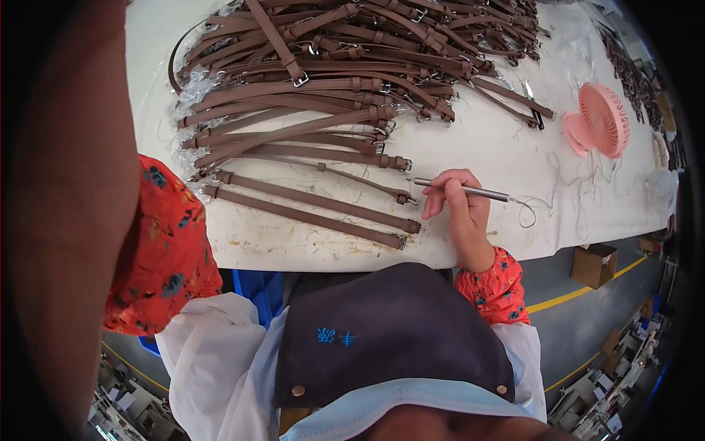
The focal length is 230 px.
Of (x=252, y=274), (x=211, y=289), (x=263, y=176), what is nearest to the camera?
(x=211, y=289)

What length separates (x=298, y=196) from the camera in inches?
12.98

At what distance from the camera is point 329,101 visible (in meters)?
0.288

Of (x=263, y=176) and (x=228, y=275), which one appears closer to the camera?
(x=263, y=176)

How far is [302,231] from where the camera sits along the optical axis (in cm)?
33.4

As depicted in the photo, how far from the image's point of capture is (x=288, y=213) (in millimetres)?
333

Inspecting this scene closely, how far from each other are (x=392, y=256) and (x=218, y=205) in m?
0.296

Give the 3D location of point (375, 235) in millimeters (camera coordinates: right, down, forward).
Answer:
(39, 18, 322)

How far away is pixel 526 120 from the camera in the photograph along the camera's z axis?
282mm

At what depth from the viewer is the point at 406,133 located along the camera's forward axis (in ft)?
1.021

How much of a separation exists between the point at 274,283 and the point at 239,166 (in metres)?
0.598

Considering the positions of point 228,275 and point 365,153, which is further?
point 228,275

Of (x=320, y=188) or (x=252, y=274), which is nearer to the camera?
(x=320, y=188)

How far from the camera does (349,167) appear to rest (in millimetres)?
322

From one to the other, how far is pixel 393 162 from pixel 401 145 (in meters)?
0.033

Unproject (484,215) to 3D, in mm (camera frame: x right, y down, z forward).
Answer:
(163, -9, 232)

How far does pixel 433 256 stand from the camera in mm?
330

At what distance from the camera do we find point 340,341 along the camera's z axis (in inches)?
7.87

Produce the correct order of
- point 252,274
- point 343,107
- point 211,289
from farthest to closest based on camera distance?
1. point 252,274
2. point 343,107
3. point 211,289

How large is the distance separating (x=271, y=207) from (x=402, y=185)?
200 millimetres

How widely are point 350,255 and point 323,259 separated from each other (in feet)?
0.131

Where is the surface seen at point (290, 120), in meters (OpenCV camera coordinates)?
(-0.088, -0.158, 0.312)

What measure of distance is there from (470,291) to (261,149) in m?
0.383
